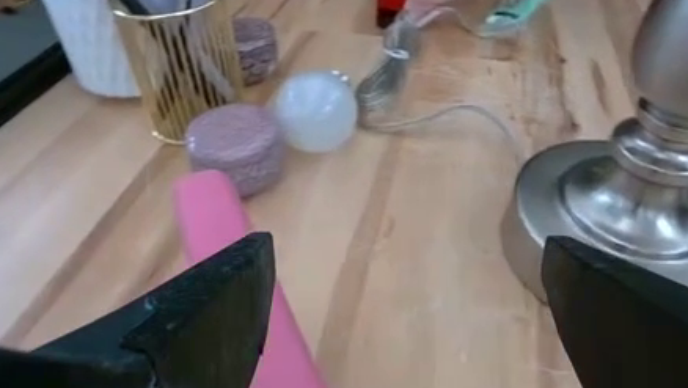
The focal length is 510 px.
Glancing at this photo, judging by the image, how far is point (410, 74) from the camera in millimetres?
457

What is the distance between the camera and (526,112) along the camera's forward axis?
16.18 inches

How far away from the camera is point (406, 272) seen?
0.297 metres

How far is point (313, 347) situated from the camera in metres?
0.264

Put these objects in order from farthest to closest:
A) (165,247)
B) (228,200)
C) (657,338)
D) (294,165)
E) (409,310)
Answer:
(294,165), (165,247), (409,310), (228,200), (657,338)

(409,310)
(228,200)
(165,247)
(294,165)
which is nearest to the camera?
(228,200)

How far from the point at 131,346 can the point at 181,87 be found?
33.3 centimetres

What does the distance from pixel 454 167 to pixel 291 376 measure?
22.0cm

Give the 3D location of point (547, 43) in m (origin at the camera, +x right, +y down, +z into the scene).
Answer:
(0.203, -0.151, 0.497)

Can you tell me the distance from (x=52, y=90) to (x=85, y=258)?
0.219 meters

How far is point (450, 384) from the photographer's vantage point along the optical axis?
24.8 centimetres

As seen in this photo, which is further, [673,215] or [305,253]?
[305,253]

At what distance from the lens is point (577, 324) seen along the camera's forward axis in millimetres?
89

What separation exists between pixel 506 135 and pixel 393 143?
88 mm

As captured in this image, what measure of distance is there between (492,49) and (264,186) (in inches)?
11.05

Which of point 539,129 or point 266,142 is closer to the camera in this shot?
point 266,142

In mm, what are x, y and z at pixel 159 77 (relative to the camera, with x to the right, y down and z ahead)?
(-132, -83, 361)

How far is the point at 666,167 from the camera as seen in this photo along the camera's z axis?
238 mm

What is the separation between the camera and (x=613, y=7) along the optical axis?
1.828 ft

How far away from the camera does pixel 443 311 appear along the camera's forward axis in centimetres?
27.7

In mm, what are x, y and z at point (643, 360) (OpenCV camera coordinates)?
(43, 24, 72)

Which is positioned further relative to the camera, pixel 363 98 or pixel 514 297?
pixel 363 98

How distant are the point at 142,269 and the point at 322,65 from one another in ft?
0.843
